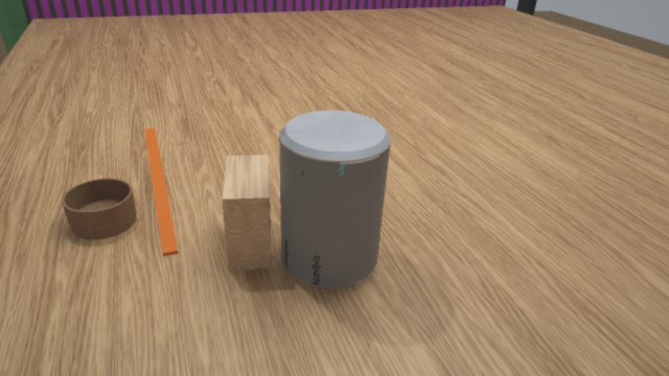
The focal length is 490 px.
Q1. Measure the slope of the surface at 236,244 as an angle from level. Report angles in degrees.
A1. 90 deg

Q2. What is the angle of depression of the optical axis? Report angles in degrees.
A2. 31 deg

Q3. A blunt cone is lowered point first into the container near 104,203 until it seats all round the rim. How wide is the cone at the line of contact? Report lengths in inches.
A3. 1.9 inches

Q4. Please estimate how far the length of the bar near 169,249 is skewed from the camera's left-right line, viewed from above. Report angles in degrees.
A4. 69 deg

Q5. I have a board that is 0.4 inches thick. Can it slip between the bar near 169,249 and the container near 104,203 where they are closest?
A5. Yes

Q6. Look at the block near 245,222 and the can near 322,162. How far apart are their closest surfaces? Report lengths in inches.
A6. 0.3 inches

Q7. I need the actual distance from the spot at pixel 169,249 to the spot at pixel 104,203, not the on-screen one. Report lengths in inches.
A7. 3.6 inches

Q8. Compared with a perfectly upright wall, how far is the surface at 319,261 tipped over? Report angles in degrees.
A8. 0 deg

